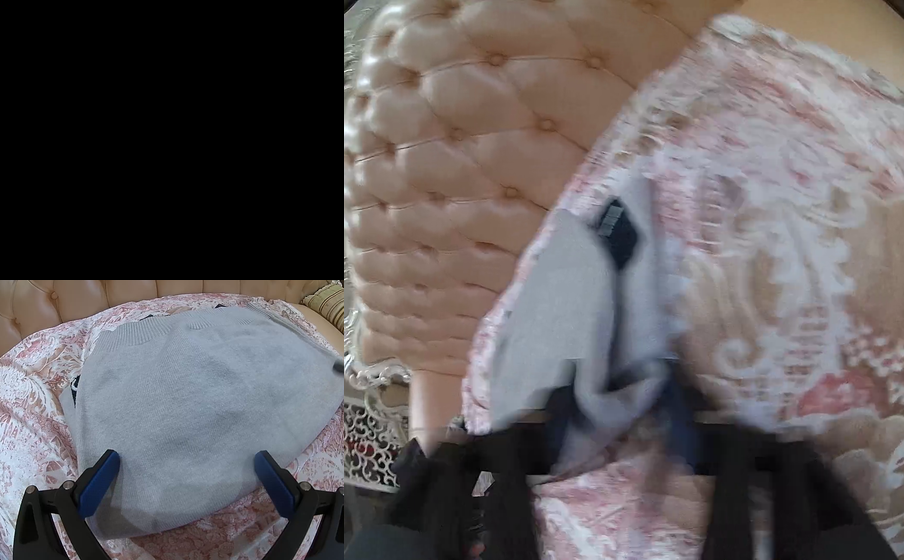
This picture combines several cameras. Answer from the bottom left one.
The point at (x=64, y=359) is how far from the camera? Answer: 19.8 cm.
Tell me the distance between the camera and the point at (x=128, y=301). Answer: 28.5 cm.
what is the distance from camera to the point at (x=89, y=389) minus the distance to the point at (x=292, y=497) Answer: 8.0 cm.
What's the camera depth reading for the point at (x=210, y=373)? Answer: 12.2 cm.
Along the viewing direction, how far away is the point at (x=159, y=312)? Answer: 22.8 cm.
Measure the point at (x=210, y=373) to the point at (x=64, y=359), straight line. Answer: 22.3 cm.
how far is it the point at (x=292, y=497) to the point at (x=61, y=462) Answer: 18.3 cm.
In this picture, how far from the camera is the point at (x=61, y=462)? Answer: 12.8 cm.
